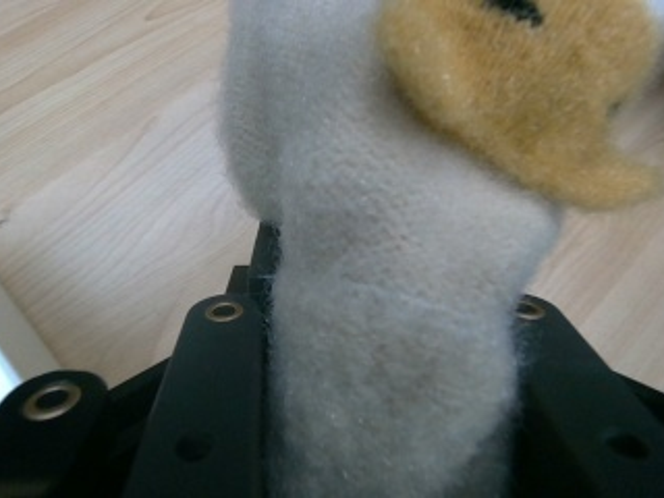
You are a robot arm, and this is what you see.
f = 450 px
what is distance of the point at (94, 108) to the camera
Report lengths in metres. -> 0.269 metres
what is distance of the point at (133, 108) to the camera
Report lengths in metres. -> 0.274 metres
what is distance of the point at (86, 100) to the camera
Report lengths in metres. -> 0.270 metres
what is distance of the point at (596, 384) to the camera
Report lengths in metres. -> 0.063 metres
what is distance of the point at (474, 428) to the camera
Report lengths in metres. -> 0.063 metres
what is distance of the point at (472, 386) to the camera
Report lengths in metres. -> 0.062 metres
